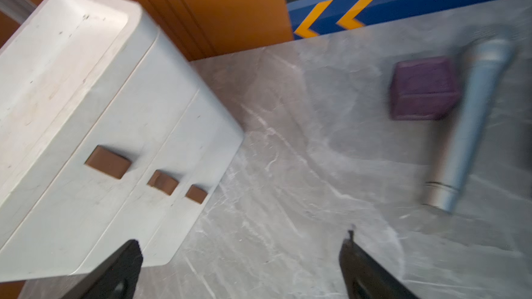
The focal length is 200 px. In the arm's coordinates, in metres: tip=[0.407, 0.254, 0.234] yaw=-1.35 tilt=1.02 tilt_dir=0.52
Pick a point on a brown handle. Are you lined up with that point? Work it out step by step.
Brown handle: pixel (108, 162)
Where the gripper would land, going straight down: (312, 252)
Offset right in the image ~ -0.151 m
Offset up in the image ~ 0.071 m
Image right, in the arm's axes = (cos(yaw), sin(yaw)) = (cos(-1.35), sin(-1.35)) = (0.219, -0.976)
Image up, in the arm's axes = (-sin(yaw), cos(yaw)) = (0.976, 0.219)
Move = offset right * image right + offset up * image up = -0.151 * (0.219, -0.976) + 0.071 * (0.976, 0.219) = (0.036, 0.163) m
Target = tip + move = (0.407, 0.254) + (0.036, 0.163) = (0.443, 0.417) m
Length of the move = sqrt(0.036**2 + 0.163**2) = 0.167 m
Lined up (within 0.02 m)? 0.167 >= 0.02, so no
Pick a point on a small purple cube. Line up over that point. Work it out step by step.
Small purple cube: pixel (423, 87)
Where the gripper would land, going straight down: (312, 252)
Offset right in the image ~ 0.163 m
Offset up in the image ~ 0.165 m
Image right, in the arm's axes = (cos(yaw), sin(yaw)) = (cos(-1.35), sin(-1.35)) = (0.219, -0.976)
Image up, in the arm's axes = (-sin(yaw), cos(yaw)) = (0.976, 0.219)
Move = offset right * image right + offset up * image up = 0.163 * (0.219, -0.976) + 0.165 * (0.976, 0.219) = (0.197, -0.123) m
Target = tip + move = (0.407, 0.254) + (0.197, -0.123) = (0.604, 0.131) m
Length of the move = sqrt(0.197**2 + (-0.123)**2) = 0.232 m
Lined up already (within 0.02 m)? 0.232 >= 0.02, so no
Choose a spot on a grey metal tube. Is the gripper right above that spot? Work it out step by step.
Grey metal tube: pixel (472, 120)
Where the gripper would land, going straight down: (312, 252)
Offset right in the image ~ 0.200 m
Offset up in the image ~ 0.125 m
Image right, in the arm's axes = (cos(yaw), sin(yaw)) = (cos(-1.35), sin(-1.35)) = (0.219, -0.976)
Image up, in the arm's axes = (-sin(yaw), cos(yaw)) = (0.976, 0.219)
Move = offset right * image right + offset up * image up = 0.200 * (0.219, -0.976) + 0.125 * (0.976, 0.219) = (0.166, -0.168) m
Target = tip + move = (0.407, 0.254) + (0.166, -0.168) = (0.573, 0.086) m
Length of the move = sqrt(0.166**2 + (-0.168)**2) = 0.236 m
Lined up (within 0.02 m)? 0.236 >= 0.02, so no
